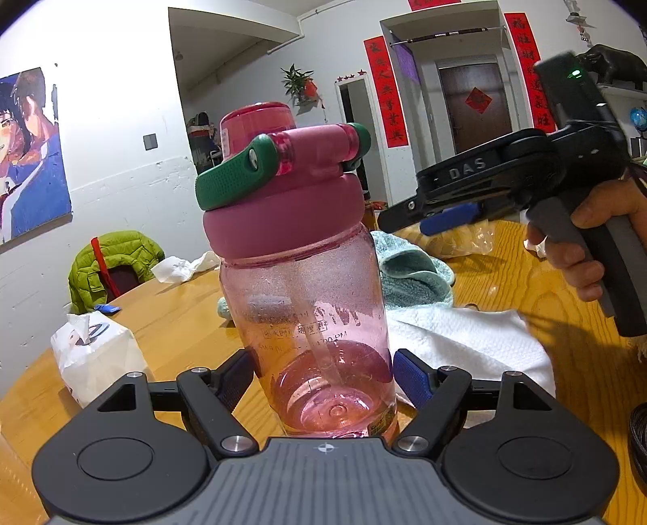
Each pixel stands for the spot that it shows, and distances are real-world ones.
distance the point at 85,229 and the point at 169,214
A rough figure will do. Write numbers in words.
fifty-six centimetres

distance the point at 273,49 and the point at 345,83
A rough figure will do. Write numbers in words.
one hundred three centimetres

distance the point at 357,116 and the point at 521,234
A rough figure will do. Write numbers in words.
two hundred eighty-seven centimetres

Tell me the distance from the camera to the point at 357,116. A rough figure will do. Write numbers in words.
two hundred seventy-eight centimetres

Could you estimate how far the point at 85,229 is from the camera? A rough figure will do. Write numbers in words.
one hundred eighteen centimetres

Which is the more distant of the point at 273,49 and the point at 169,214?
the point at 273,49

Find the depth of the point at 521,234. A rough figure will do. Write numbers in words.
forty-three centimetres

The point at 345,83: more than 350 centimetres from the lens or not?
no

